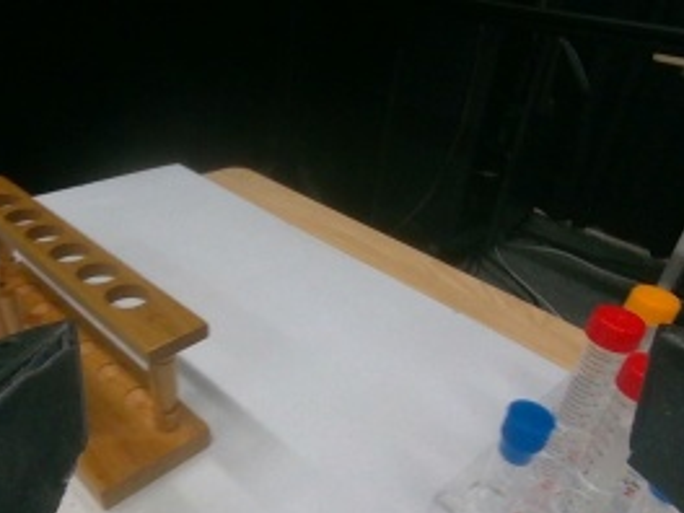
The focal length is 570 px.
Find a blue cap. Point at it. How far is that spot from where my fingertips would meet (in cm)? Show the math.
Where the fingertips would meet: pixel (344, 343), depth ≈ 11.2 cm
Blue cap: pixel (532, 421), depth ≈ 19.2 cm
Forward = object depth - fingertip depth = 19.2 - 11.2 = 8.0 cm
Right of the fingertips ≈ 7.1 cm
Down from the fingertips ≈ 3.1 cm
Total distance = √(forward² + right² + down²) = √(8.0² + 7.1² + 3.1²) = 11.1 cm
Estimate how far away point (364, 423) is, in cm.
34.8
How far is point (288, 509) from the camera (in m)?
0.292
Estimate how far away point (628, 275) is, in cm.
186.3
